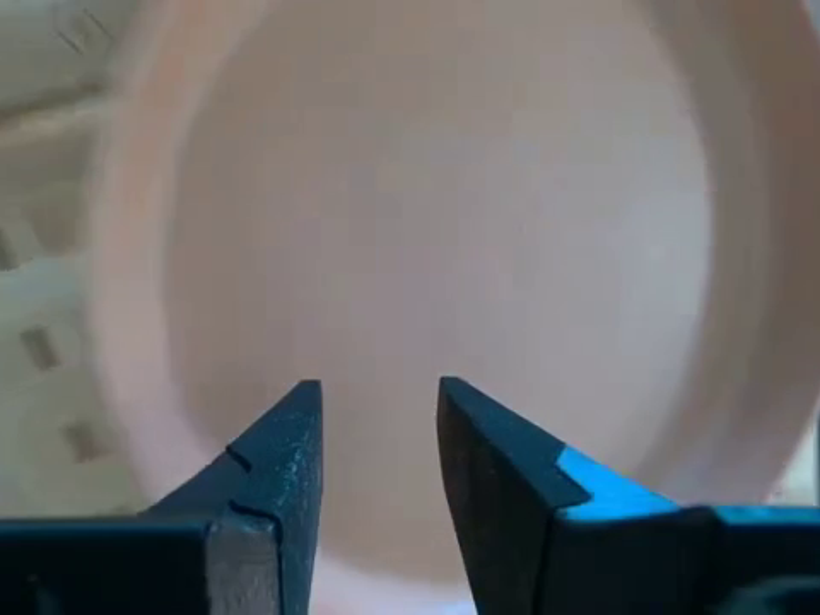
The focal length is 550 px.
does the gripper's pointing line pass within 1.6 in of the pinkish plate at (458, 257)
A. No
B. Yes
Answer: B. Yes
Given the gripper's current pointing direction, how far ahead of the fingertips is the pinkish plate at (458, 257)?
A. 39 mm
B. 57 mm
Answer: B. 57 mm
